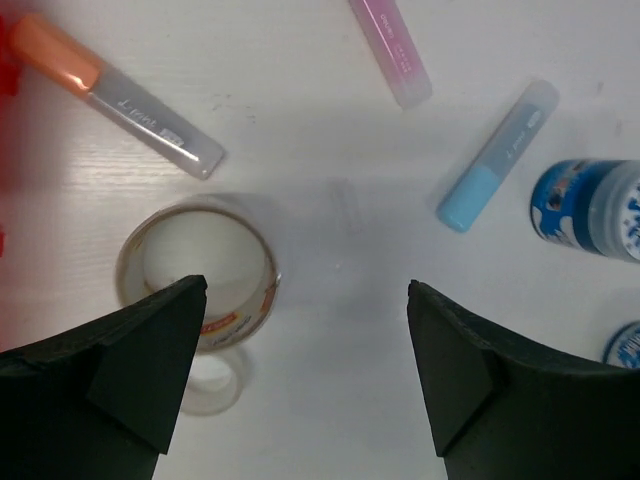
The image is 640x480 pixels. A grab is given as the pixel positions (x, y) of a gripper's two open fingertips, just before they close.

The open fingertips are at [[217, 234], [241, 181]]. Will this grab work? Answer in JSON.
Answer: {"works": true}

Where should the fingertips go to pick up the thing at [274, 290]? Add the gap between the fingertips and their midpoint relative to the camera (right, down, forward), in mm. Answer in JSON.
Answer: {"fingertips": [[242, 269], [290, 279]], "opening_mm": 30, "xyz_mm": [-33, 19, 246]}

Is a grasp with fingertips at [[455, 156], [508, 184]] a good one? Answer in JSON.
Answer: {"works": true}

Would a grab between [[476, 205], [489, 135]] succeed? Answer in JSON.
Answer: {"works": false, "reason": "too_narrow"}

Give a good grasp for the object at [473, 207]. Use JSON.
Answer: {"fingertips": [[473, 135], [514, 175]]}

